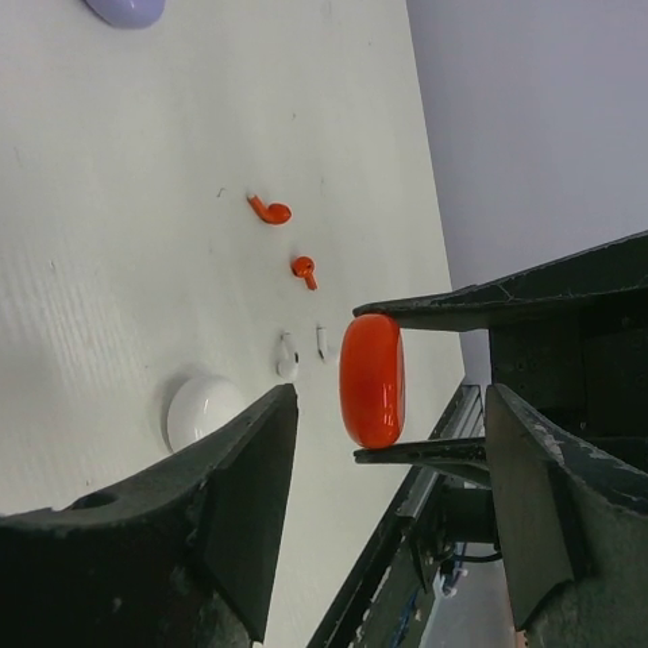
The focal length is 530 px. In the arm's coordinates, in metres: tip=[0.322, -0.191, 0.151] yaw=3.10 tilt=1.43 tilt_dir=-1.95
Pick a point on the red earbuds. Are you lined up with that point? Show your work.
Red earbuds: at (270, 211)
Spot straight below the gripper: (46, 420)
Gap right in the picture ≈ 0.119 m
Gap up in the picture ≈ 0.154 m
Picture right, in the arm's axes = (cos(yaw), sin(yaw)) = (cos(3.10), sin(3.10)) = (-0.999, 0.042)
Picture up, in the arm's axes = (-sin(yaw), cos(yaw)) = (-0.042, -0.999)
Move = gap right · picture right + gap up · picture up = 0.119 · (-0.999, 0.042) + 0.154 · (-0.042, -0.999) = (-0.125, -0.149) m
New position = tip + move = (0.322, -0.191) + (-0.125, -0.149) = (0.197, -0.340) m
Length of the move = √((-0.125)² + (-0.149)²) = 0.194 m
Lined up (within 0.02 m)? 0.194 ≥ 0.02, so no
